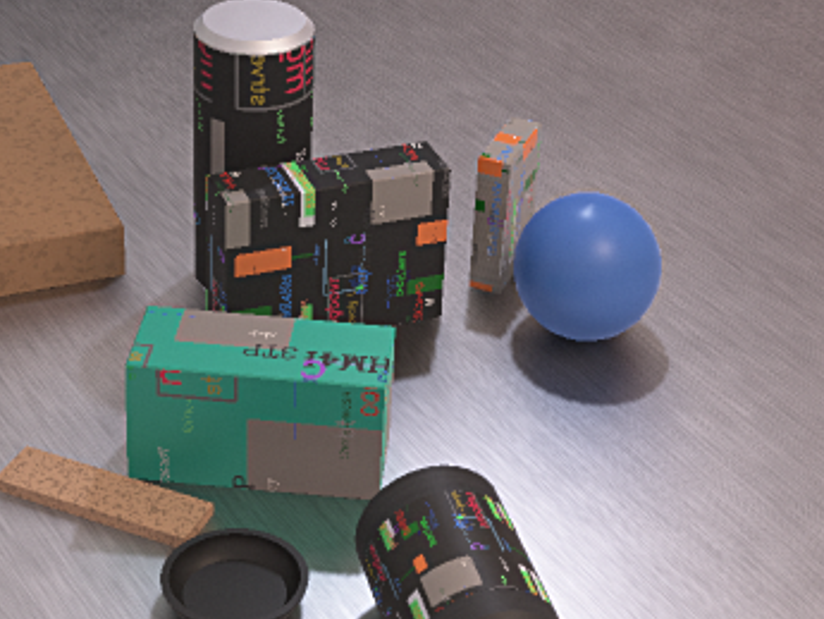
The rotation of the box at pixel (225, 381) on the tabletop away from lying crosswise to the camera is 5 deg.
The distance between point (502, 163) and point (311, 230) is 10 centimetres.
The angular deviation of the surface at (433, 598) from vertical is 52 deg.
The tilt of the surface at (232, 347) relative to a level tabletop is 0 deg.
